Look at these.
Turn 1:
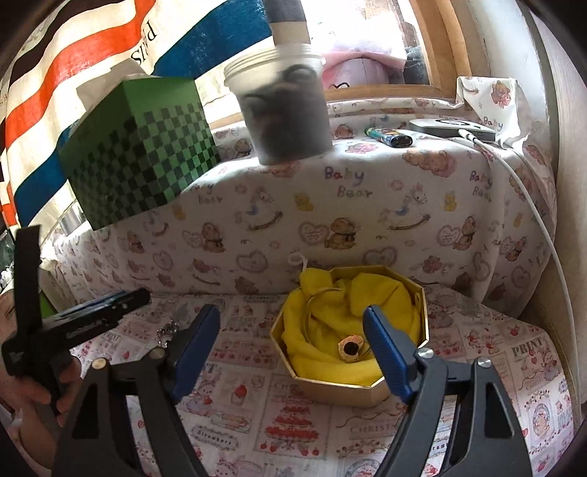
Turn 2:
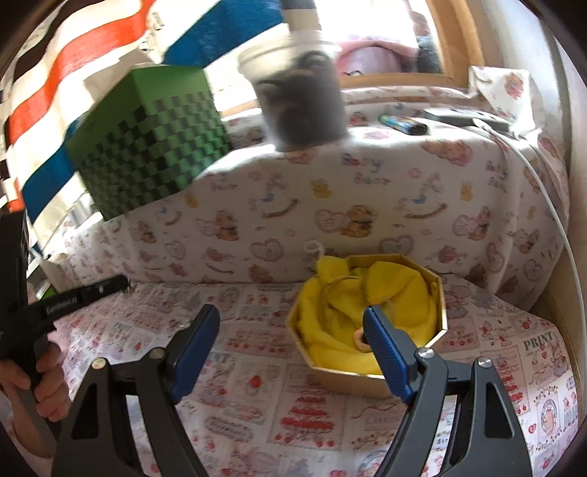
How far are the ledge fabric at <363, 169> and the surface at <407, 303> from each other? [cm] Somewhere around 11.2 cm.
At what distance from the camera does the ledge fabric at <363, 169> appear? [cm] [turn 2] About 15.9 cm.
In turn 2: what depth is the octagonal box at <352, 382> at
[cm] Maybe 11.9 cm.
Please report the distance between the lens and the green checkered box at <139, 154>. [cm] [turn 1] It's about 15.5 cm away.
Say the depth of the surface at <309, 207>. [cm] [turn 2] About 19.6 cm.
